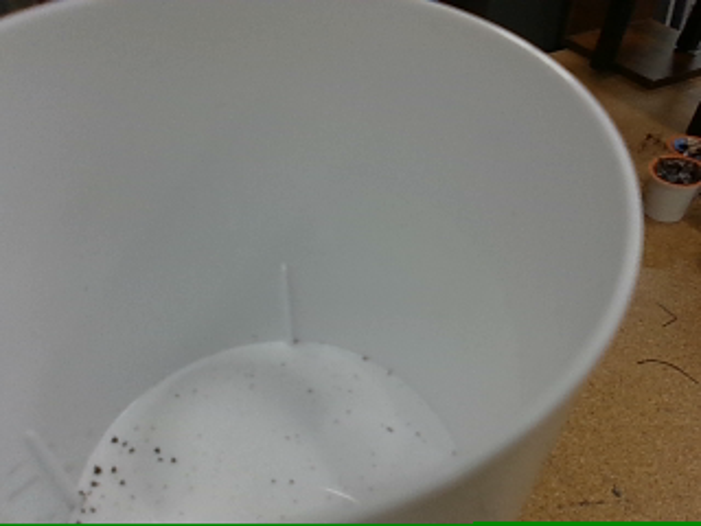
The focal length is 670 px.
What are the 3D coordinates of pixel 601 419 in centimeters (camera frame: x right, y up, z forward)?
(15.0, -9.8, 42.2)

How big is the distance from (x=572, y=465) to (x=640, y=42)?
69.4cm

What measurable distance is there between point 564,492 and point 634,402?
0.293ft

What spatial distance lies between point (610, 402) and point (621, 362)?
0.038 metres

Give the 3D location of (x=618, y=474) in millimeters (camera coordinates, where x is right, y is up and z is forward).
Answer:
(149, -123, 392)

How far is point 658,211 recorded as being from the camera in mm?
587

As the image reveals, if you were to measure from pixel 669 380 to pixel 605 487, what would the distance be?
105mm

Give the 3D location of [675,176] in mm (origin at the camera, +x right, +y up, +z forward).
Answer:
(269, 74, 579)

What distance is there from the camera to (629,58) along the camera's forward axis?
2.806 ft

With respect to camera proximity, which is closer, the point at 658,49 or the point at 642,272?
the point at 642,272

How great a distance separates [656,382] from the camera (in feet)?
1.466

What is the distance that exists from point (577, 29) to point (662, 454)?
0.667 meters

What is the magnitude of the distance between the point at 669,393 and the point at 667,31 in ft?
2.214

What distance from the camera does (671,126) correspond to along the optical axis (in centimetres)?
73.4

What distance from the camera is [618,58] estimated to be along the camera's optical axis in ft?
2.801

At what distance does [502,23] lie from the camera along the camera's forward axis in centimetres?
84.5

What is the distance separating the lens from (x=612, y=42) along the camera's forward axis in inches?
31.76

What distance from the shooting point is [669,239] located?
570 mm

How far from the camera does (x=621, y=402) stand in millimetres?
434
